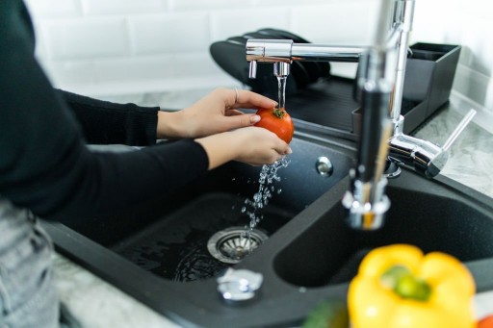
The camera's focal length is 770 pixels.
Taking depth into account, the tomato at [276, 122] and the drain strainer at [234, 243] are 26 cm apart.
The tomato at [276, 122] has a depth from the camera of 124 cm.
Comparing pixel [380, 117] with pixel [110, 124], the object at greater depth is pixel [110, 124].
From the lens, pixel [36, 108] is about 92 cm away.
